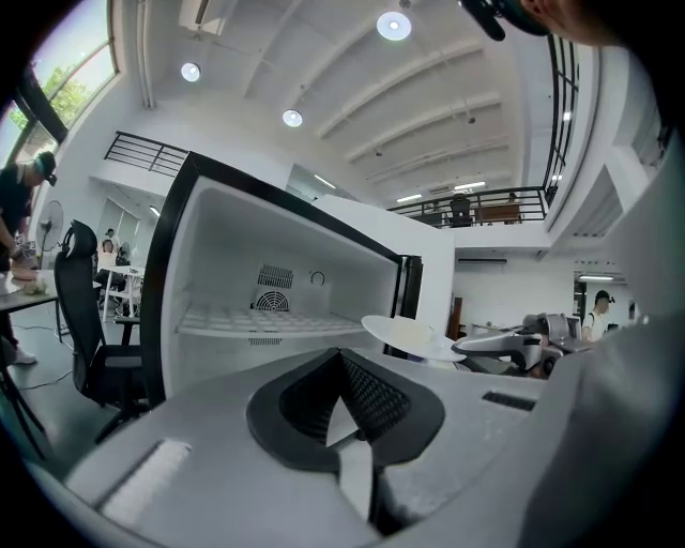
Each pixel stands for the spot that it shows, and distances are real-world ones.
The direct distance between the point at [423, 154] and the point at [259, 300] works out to 6.26 meters.
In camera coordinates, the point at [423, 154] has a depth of 4.28 meters.
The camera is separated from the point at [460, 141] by 3.35 meters.
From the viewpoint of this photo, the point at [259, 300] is 0.35 meters away.
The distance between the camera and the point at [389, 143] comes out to 4.25 meters.
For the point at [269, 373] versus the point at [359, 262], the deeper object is the point at [359, 262].
